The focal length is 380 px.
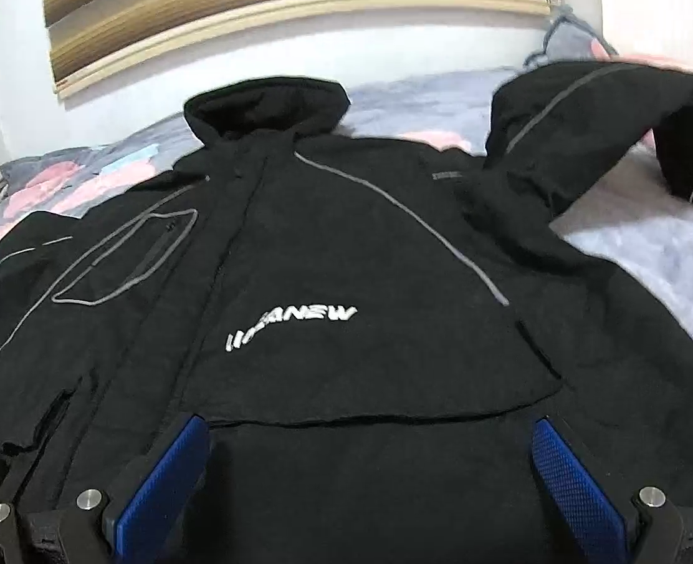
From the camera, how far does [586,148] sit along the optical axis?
22.4cm

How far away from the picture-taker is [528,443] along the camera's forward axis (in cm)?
11.5

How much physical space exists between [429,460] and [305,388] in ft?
0.171

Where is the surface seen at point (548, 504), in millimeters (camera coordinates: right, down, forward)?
(64, 71, 95)

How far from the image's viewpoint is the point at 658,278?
22.3 cm

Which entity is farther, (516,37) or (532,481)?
(516,37)

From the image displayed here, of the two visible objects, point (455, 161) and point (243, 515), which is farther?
point (455, 161)

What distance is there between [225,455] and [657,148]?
521mm

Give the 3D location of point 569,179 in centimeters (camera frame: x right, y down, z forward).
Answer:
(15.3, -7.3, 22.6)

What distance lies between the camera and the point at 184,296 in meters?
0.211

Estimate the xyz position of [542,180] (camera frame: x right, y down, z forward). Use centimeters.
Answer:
(13.0, -7.0, 22.6)

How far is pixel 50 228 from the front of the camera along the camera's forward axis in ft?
1.048

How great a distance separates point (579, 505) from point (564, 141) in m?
0.255

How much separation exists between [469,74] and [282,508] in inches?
35.12

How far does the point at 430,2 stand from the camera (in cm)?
73.1

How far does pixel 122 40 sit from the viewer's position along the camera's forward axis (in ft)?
2.206

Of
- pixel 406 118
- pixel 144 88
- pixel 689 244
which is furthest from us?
pixel 144 88

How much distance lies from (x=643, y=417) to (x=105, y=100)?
112.9 centimetres

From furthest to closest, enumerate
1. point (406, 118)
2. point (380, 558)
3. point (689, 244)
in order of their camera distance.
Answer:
point (406, 118) → point (689, 244) → point (380, 558)

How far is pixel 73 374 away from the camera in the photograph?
6.86 inches

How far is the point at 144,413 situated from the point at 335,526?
10.6cm

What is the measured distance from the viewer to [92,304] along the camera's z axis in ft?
0.711

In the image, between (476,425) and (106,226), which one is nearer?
(476,425)
